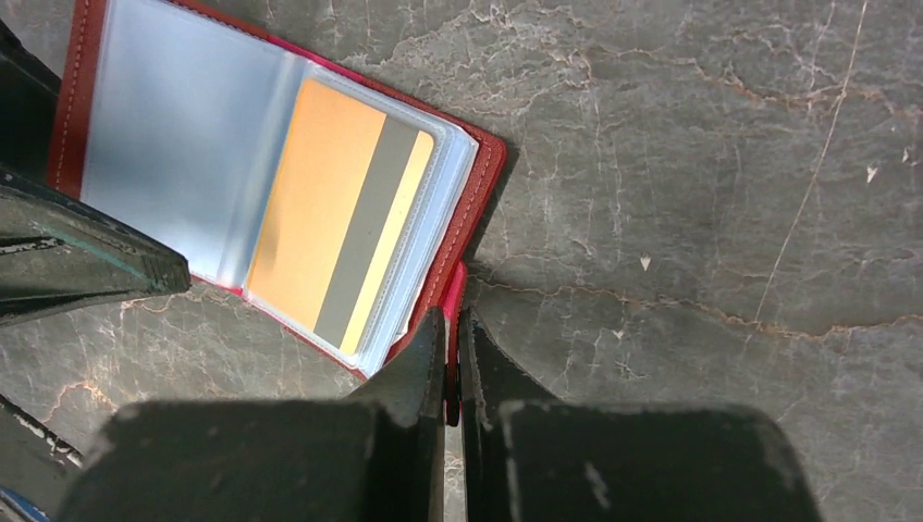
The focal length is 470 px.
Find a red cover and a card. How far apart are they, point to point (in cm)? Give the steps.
Red cover: at (75, 100), depth ≈ 17.2 cm
Card: at (357, 154), depth ≈ 15.9 cm
Gap in the image plane ≈ 11.0 cm
Depth gap = 17.2 − 15.9 = 1.3 cm
Straight-line distance = √(gap in the image plane² + depth gap²) = √(11.0² + 1.3²) = 11.1 cm
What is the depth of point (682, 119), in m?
0.130
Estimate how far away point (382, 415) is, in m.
0.036
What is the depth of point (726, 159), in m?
0.128
